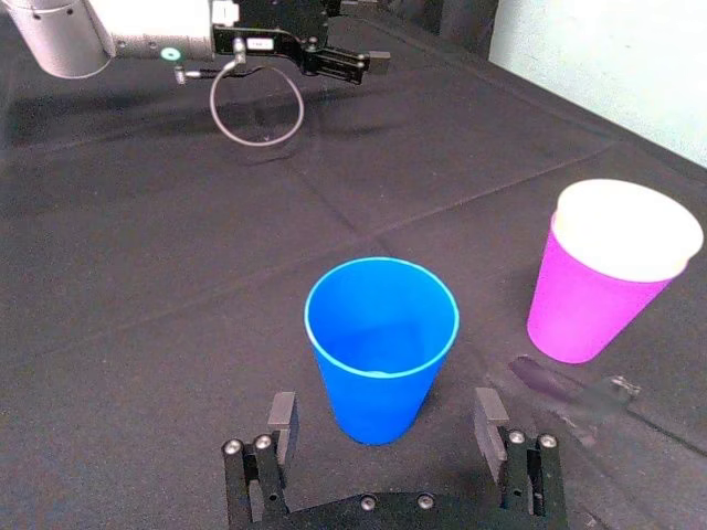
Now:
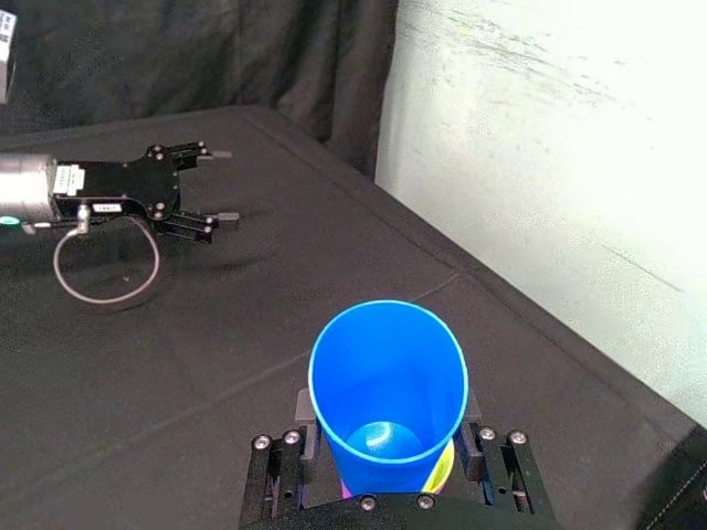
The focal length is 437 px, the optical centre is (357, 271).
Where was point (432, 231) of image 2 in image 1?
[575, 107]
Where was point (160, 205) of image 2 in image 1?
[313, 39]
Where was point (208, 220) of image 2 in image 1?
[360, 56]
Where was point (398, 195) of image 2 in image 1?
hidden
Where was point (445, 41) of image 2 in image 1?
out of view
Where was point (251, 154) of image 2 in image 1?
[368, 43]
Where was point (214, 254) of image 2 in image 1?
[348, 121]
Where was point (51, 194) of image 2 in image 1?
[211, 24]
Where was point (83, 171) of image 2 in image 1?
[237, 6]
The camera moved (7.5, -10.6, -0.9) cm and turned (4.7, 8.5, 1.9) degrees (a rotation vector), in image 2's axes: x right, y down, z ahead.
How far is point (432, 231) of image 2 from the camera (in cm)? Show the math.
Same point in image 1: (575, 107)
Lens distortion: small
Without the rotation = (575, 107) rotated by (-4.7, -8.5, -1.9) degrees = (490, 149)
Parallax in y = 149 - 231 = -82 px
Pixels from centre = 149 - 271 = -122 px
Depth = (focal length * move down - pixels from centre * move ahead) / parallax = (437 * (-10.6) - (-122) * (-0.9)) / (-82) = (-4632.2 - 109.8) / (-82) = -4742 / (-82) = 57.8 cm
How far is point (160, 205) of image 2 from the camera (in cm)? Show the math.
Same point in image 1: (313, 39)
Lens distortion: small
Without the rotation = (313, 39) rotated by (-4.7, -8.5, -1.9) degrees = (242, 80)
Parallax in y = 80 - 205 = -125 px
Pixels from centre = 80 - 271 = -191 px
Depth = (focal length * move down - pixels from centre * move ahead) / parallax = (437 * (-10.6) - (-191) * (-0.9)) / (-125) = (-4632.2 - 171.9) / (-125) = -4804.1 / (-125) = 38.4 cm
